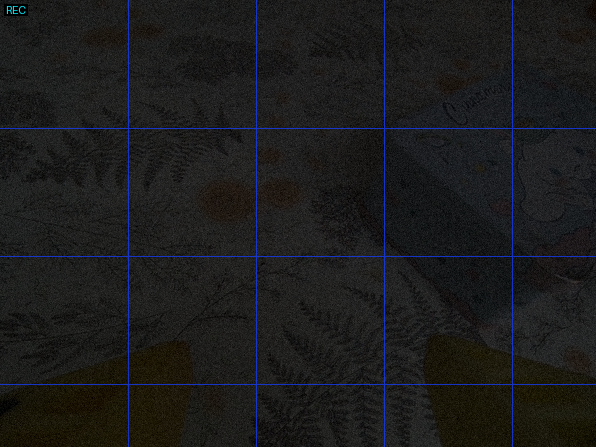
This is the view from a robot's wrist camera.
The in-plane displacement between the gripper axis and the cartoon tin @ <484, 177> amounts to 10 cm right and 1 cm up.
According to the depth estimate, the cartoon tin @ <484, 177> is 20 cm from the camera.
